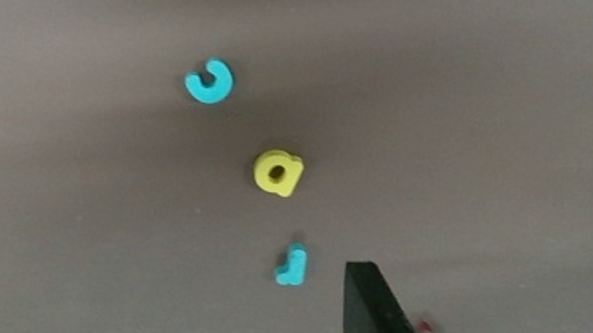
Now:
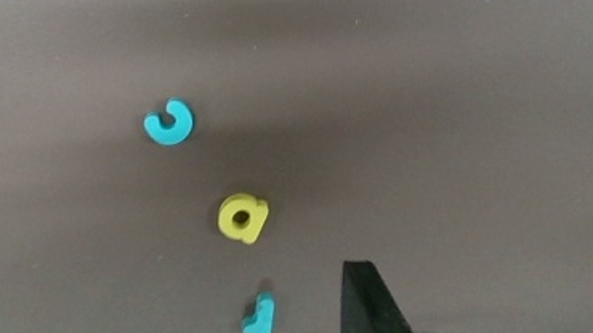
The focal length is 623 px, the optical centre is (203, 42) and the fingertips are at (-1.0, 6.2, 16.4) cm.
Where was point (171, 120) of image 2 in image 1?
[211, 79]
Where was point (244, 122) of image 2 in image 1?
[281, 81]
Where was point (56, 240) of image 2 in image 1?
[99, 196]
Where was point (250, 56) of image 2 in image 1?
[288, 17]
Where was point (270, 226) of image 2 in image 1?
[304, 180]
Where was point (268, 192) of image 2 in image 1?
[302, 148]
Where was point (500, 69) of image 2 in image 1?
[527, 31]
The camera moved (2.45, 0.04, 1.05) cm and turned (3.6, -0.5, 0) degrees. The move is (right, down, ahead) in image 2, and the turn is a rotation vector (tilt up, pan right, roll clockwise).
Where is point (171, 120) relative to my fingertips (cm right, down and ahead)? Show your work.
Same point in image 1: (211, 79)
Lens distortion: small
Corrected for the turn = (211, 79) rotated by (-3.6, 0.5, 0) degrees = (217, 118)
Parallax in x = 217 - 171 = 46 px
Pixels from centre = 217 - 203 = 14 px
Depth = (focal length * move right - pixels from centre * move ahead) / parallax = (623 * 2.45 - 14 * 1.05) / 46 = (1526.35 - 14.7) / 46 = 1511.65 / 46 = 32.9 cm
Right of the camera = (x - centre x) * depth / focal length = (171 - 203) * 32.9 / 623 = -1.7 cm
Down from the camera = (y - centre y) * depth / focal length = (120 - 42) * 32.9 / 623 = 4.1 cm
From the fingertips = (right, down, depth) - fingertips = (-1.7, 4.1, 32.9) - (-1.0, 6.2, 16.4) = (-0.7, -2.1, 16.5) cm
Between the fingers? no
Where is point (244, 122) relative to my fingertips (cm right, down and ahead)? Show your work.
Same point in image 1: (281, 81)
Lens distortion: small
Corrected for the turn = (281, 81) rotated by (-3.6, 0.5, 0) degrees = (287, 121)
Parallax in x = 287 - 244 = 43 px
Pixels from centre = 287 - 203 = 84 px
Depth = (focal length * move right - pixels from centre * move ahead) / parallax = (623 * 2.45 - 84 * 1.05) / 43 = (1526.35 - 88.2) / 43 = 1438.15 / 43 = 33.4 cm
Right of the camera = (x - centre x) * depth / focal length = (244 - 203) * 33.4 / 623 = 2.2 cm
Down from the camera = (y - centre y) * depth / focal length = (122 - 42) * 33.4 / 623 = 4.3 cm
From the fingertips = (right, down, depth) - fingertips = (2.2, 4.3, 33.4) - (-1.0, 6.2, 16.4) = (3.2, -1.9, 17.0) cm
Between the fingers? no
